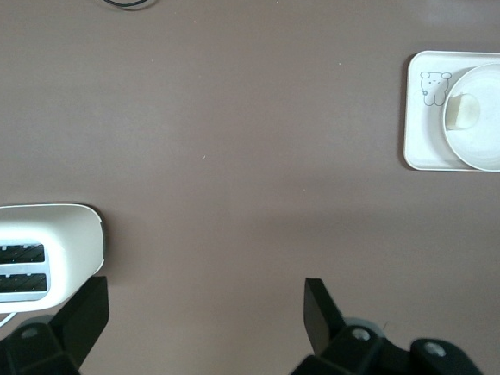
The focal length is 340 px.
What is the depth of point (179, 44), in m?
0.608
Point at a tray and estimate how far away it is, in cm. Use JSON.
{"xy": [434, 71], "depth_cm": 62.3}
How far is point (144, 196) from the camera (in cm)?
62.2
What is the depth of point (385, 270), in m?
0.647
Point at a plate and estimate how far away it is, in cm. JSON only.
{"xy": [476, 144], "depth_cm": 63.4}
